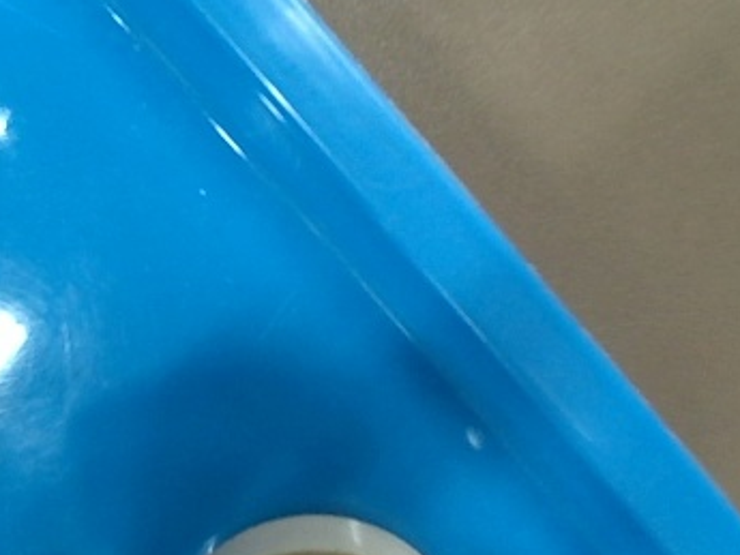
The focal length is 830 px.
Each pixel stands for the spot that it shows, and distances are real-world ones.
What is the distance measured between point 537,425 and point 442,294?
1.31 inches

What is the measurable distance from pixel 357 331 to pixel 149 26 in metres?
0.071

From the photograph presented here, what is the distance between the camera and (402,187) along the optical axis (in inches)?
5.36

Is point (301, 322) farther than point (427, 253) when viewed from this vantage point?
Yes

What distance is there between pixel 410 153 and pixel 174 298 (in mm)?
59

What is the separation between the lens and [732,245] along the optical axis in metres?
0.174

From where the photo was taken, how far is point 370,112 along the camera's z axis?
0.134 meters

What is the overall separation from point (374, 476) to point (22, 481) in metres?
0.073

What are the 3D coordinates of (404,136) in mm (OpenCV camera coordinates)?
(5, -23, 135)

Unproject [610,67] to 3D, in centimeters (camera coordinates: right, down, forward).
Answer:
(4.8, -4.2, 16.7)

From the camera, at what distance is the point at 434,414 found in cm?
17.0

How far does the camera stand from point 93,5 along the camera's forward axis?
0.155 m

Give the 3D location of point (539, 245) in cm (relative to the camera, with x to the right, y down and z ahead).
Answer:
(3.4, -0.7, 17.1)

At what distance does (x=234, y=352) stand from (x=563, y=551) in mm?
81

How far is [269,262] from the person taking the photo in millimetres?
164

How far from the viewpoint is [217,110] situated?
15.9 centimetres

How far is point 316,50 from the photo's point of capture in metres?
0.132

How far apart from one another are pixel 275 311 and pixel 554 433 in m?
0.059

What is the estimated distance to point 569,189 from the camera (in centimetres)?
17.0

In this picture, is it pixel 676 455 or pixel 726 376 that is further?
pixel 726 376
